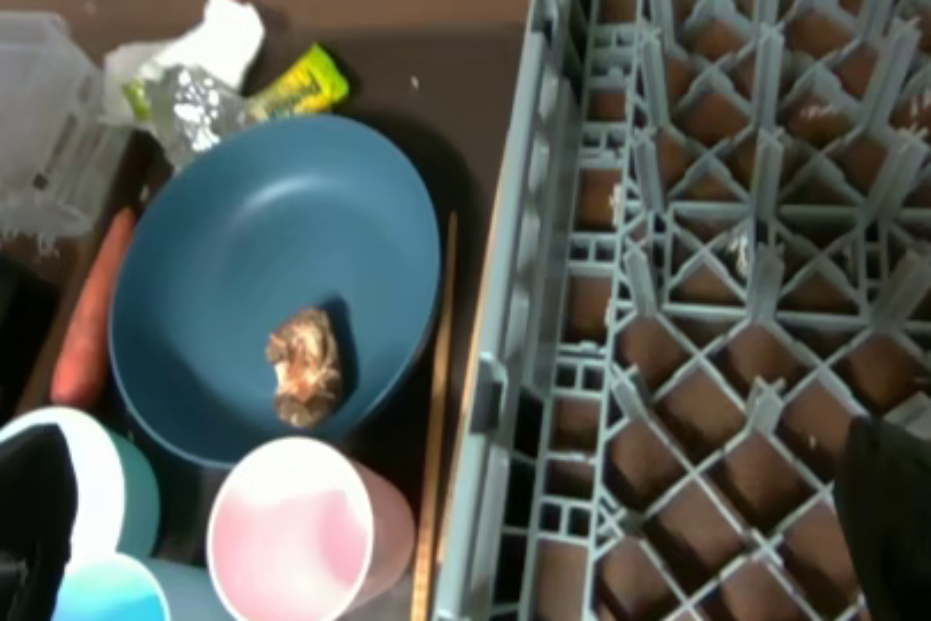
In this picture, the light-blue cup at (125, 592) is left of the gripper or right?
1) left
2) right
1

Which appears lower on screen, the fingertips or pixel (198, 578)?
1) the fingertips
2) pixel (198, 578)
2

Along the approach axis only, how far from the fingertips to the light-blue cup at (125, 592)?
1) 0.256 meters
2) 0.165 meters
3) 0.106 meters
2

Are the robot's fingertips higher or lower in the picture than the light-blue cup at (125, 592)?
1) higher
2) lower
1

